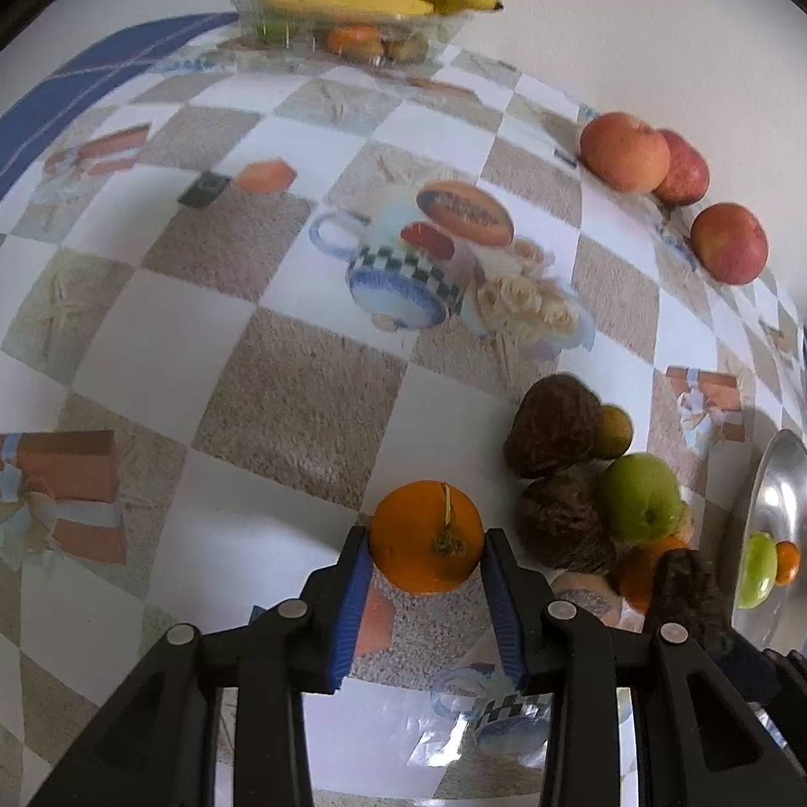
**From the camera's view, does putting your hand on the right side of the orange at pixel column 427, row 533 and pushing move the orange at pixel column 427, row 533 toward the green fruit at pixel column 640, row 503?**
No.

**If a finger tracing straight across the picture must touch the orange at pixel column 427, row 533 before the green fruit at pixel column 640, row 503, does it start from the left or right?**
Left.

